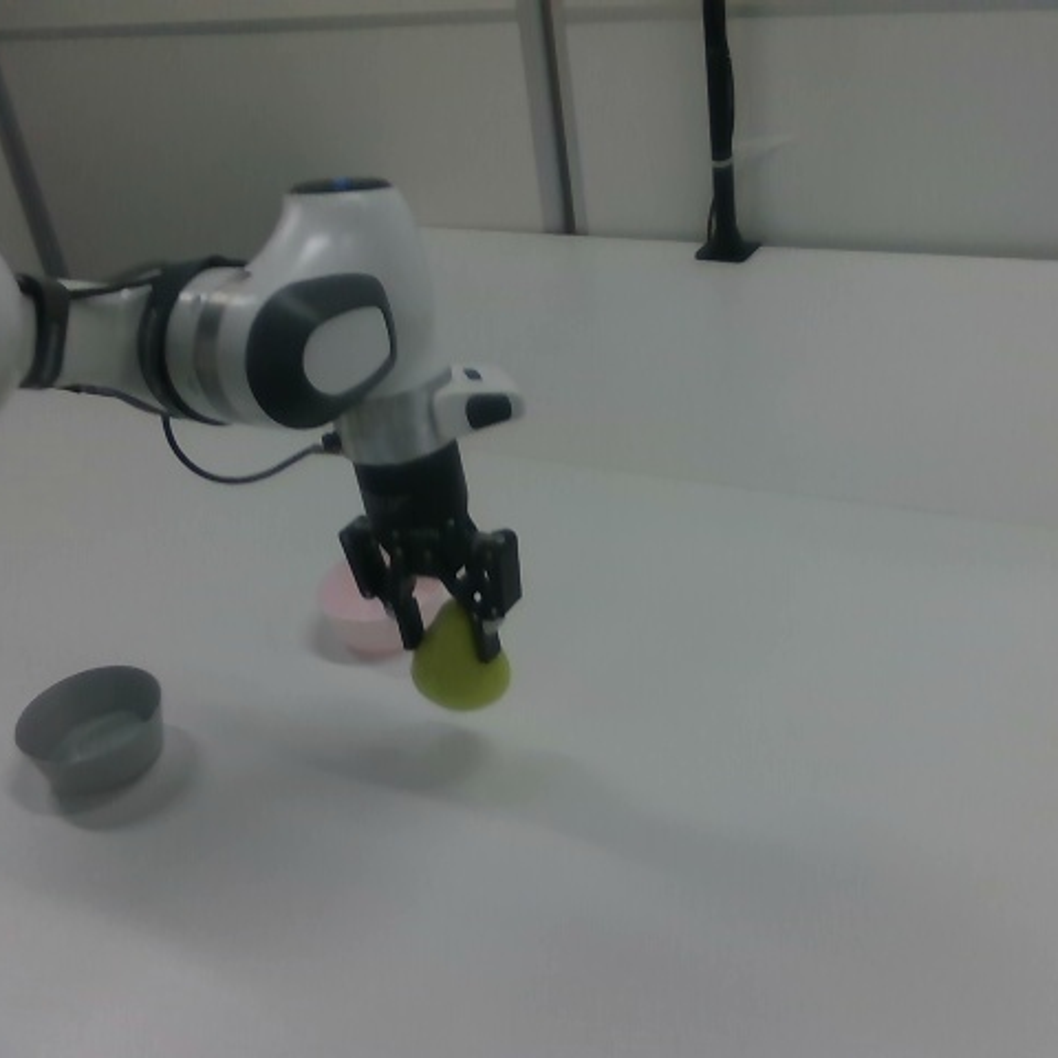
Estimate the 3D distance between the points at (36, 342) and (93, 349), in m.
0.044
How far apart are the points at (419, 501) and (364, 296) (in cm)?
16.1
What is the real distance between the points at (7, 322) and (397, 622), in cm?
44.0
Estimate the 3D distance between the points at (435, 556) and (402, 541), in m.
0.032
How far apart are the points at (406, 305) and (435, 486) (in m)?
0.129
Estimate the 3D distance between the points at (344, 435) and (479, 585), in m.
0.157
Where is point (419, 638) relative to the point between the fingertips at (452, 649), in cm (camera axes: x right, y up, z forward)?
-2.6, 0.7, 1.6
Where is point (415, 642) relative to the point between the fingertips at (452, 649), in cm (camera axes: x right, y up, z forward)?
-2.9, 0.4, 1.1
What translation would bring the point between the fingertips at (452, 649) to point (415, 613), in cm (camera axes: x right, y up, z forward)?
-2.9, 2.6, 0.8
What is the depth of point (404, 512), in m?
0.917
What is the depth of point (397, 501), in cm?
91.3
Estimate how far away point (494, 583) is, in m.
0.939
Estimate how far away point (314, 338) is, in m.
0.783
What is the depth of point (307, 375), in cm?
78.5
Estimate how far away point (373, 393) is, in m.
0.871
